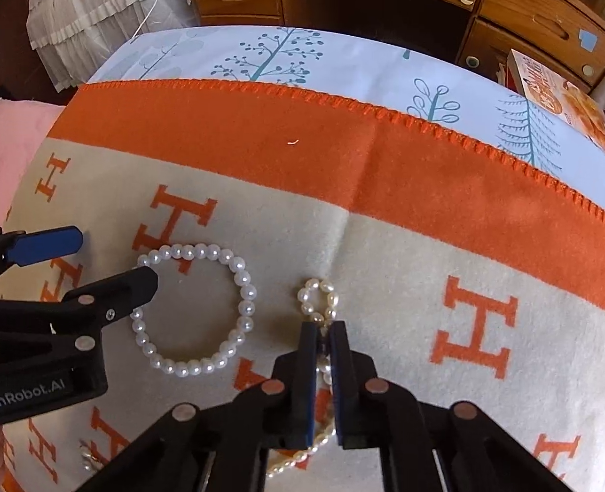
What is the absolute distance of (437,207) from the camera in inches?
5.46

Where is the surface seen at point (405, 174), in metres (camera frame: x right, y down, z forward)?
(0.056, -0.039, 0.146)

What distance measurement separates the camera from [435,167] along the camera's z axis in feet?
0.480

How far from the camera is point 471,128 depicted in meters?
0.155

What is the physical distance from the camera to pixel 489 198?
0.137m

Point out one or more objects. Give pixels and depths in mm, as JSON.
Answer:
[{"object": "fuzzy cream blanket", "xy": [415, 260], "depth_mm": 132}]

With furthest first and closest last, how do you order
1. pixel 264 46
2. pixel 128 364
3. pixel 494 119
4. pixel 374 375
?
pixel 264 46 → pixel 494 119 → pixel 128 364 → pixel 374 375

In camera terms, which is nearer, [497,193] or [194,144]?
[497,193]

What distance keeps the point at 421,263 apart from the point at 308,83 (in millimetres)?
141

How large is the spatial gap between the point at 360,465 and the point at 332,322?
73 millimetres

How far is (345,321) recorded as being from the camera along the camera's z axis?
12.7cm

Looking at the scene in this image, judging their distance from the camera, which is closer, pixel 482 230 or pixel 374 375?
pixel 374 375

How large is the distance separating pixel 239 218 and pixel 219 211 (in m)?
0.013

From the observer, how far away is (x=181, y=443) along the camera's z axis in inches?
2.10

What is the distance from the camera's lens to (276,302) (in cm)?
13.2

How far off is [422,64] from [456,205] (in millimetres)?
129

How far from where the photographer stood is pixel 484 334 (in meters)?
0.116

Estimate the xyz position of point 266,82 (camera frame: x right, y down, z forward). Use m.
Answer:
(-0.027, -0.117, 0.181)
